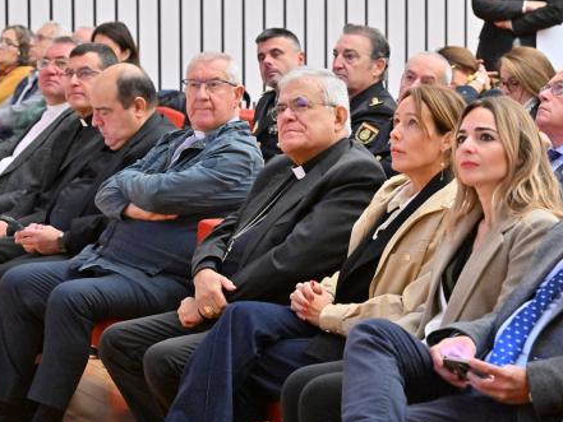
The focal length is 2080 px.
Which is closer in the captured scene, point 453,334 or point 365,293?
point 453,334

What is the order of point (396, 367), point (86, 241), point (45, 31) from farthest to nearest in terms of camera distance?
point (45, 31), point (86, 241), point (396, 367)

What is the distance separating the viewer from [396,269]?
5356mm

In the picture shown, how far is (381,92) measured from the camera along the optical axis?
8456 millimetres

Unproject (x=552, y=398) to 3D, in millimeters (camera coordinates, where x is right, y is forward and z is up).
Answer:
(541, 4165, -375)

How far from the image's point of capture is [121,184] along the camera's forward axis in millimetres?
6947

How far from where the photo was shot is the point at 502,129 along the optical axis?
4936 mm

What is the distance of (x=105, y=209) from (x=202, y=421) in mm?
1743

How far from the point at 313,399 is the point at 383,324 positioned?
0.28m

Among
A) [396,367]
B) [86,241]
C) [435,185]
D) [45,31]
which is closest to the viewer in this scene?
[396,367]

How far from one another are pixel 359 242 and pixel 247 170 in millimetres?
1268

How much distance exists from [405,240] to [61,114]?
3.82 m

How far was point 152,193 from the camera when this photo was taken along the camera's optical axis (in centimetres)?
670

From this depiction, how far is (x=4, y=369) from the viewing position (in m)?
6.75

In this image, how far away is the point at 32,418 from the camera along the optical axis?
6707mm

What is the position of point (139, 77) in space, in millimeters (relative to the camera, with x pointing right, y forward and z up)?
(-513, 7546, 486)

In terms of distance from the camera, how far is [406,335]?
15.3 ft

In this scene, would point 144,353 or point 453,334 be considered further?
point 144,353

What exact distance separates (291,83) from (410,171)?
34.5 inches

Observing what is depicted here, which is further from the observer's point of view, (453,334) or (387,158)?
(387,158)

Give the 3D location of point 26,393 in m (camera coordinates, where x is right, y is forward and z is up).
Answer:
(-0.83, 6.77, -0.59)

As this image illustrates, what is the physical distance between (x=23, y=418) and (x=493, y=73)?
425 centimetres

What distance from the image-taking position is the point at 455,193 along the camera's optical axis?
5.39 m
